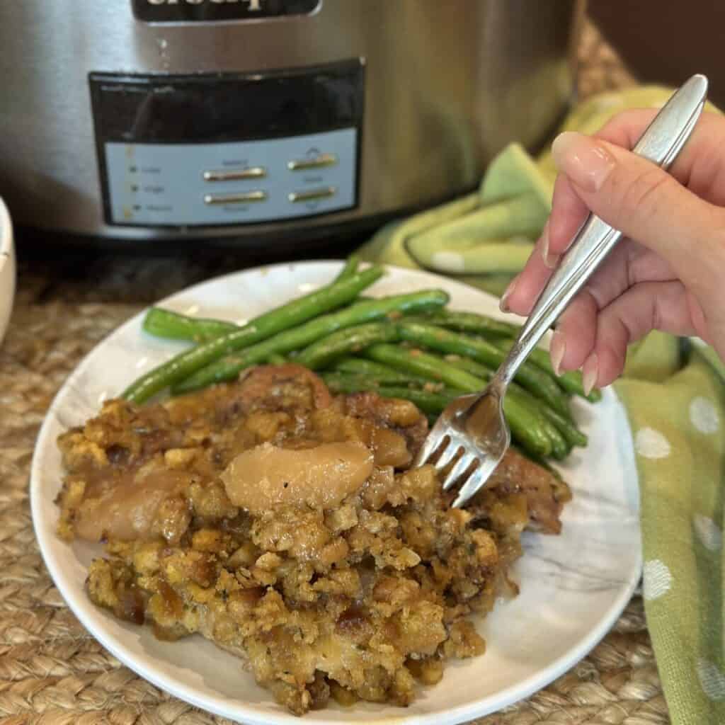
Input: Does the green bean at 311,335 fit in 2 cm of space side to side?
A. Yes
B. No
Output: A
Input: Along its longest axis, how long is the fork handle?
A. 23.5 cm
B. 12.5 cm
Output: B
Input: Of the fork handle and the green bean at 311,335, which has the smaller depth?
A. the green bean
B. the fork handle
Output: B
